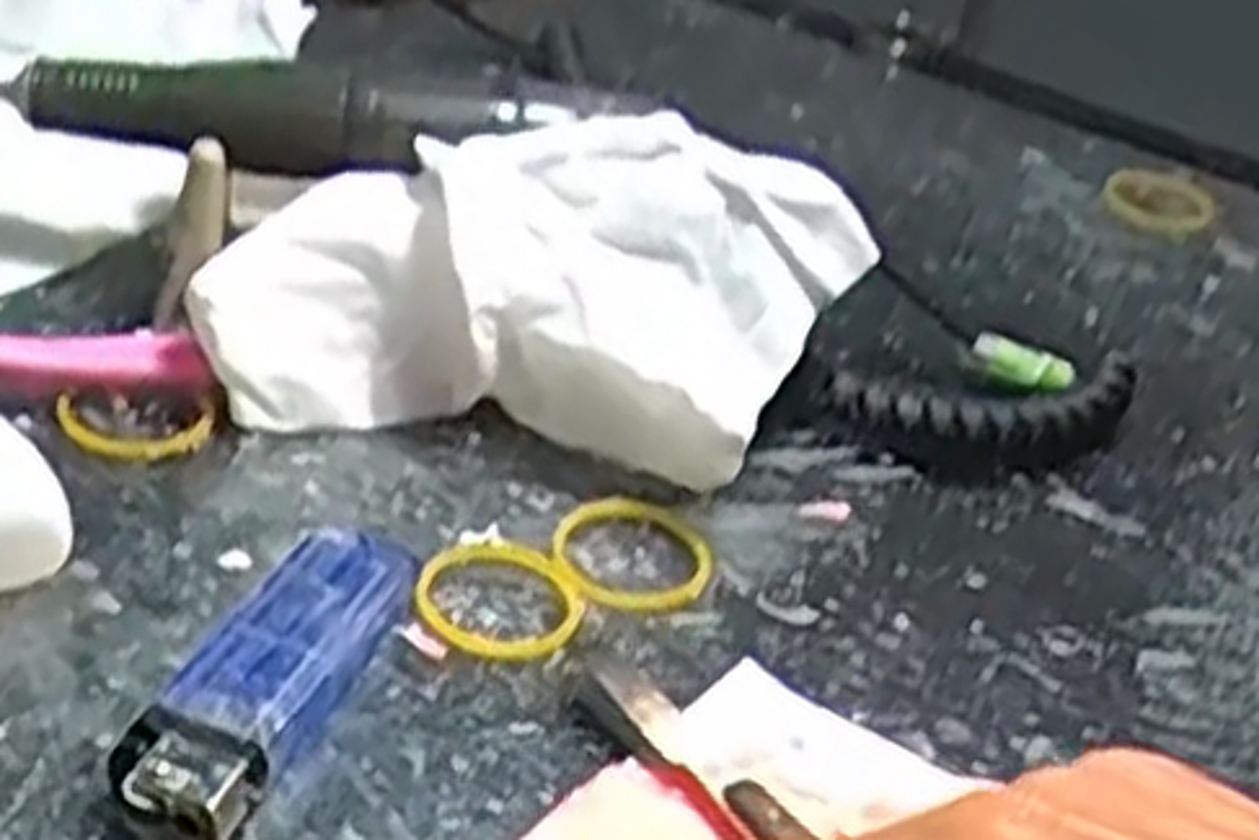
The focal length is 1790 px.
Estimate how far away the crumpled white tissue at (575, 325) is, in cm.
38.8
